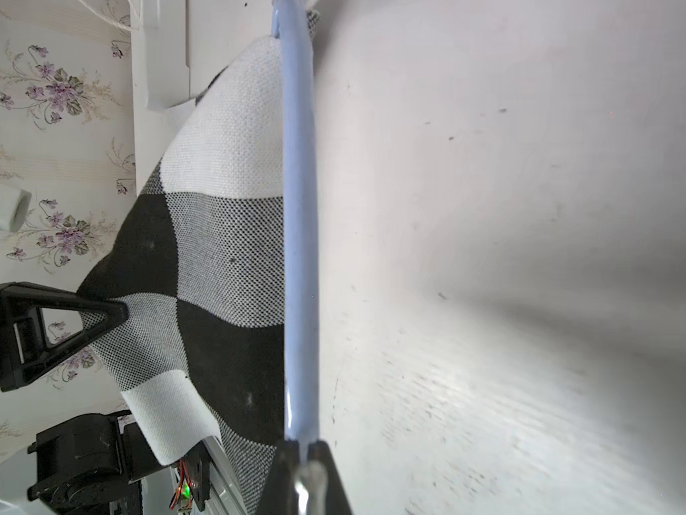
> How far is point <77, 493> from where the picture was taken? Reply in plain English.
Seen from the camera, point <77, 493> lies at a depth of 0.310 metres.
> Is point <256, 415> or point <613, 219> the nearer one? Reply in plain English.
Of the two, point <256, 415> and point <613, 219>, the one nearest the camera is point <613, 219>.
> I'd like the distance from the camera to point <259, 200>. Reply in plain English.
The estimated depth of point <259, 200> from the camera is 0.179 metres.
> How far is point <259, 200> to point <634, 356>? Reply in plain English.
Point <259, 200> and point <634, 356> are 0.155 metres apart.
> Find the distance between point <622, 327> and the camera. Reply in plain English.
The camera sees point <622, 327> at a depth of 0.104 metres.
